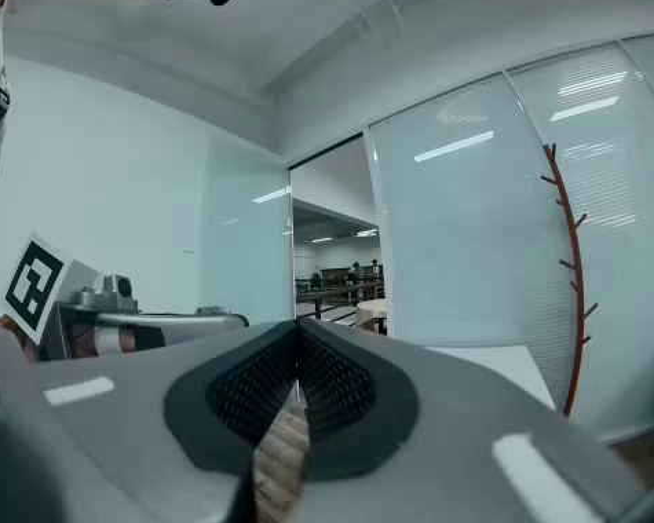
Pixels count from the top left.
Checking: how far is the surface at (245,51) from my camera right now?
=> 4 ft
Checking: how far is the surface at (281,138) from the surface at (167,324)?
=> 8 ft
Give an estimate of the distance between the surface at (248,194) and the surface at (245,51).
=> 5 ft
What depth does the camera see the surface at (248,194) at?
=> 5 ft
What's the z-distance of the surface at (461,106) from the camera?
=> 3 ft
